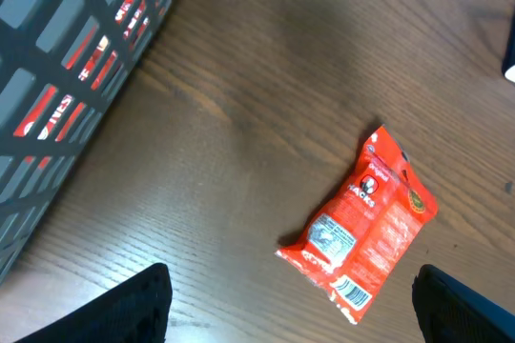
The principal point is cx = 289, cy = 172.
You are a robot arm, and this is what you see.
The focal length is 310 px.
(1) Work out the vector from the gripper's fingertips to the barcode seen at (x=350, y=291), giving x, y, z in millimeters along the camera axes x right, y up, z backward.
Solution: (58, -80, -201)
